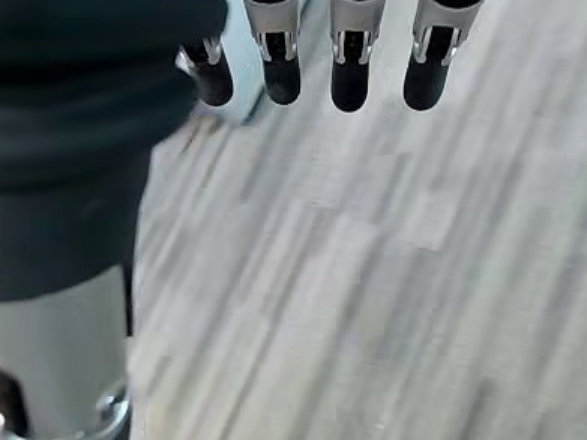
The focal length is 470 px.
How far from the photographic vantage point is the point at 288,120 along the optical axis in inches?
34.92

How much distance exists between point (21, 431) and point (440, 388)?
628mm

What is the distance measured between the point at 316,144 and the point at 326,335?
1.088 feet

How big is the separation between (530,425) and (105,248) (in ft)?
2.06

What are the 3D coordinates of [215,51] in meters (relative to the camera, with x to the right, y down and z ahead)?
(-0.025, -0.056, 0.156)

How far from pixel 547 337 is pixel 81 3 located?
2.097 feet

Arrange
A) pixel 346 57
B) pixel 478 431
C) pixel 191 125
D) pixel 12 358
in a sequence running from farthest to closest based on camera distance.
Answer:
1. pixel 191 125
2. pixel 478 431
3. pixel 346 57
4. pixel 12 358

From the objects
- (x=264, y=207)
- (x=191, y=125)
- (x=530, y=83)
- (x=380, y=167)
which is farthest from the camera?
(x=191, y=125)

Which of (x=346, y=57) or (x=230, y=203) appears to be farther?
(x=230, y=203)

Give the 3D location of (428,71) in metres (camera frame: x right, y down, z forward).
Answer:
(0.050, -0.055, 0.170)

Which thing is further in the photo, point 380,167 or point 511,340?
point 380,167

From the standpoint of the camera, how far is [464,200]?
2.193ft

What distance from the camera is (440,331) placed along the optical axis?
2.097ft

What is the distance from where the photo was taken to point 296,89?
0.20 m

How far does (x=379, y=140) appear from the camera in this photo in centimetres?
77.2

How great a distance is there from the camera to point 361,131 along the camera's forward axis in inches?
31.33

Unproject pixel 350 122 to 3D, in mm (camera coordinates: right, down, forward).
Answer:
(100, -170, 813)

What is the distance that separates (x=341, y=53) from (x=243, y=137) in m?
0.78

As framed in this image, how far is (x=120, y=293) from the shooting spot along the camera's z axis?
2.82 inches

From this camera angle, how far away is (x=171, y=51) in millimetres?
65

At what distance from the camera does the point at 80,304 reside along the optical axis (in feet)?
0.21

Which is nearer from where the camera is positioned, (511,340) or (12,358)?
(12,358)

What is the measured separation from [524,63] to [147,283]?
2.580 ft
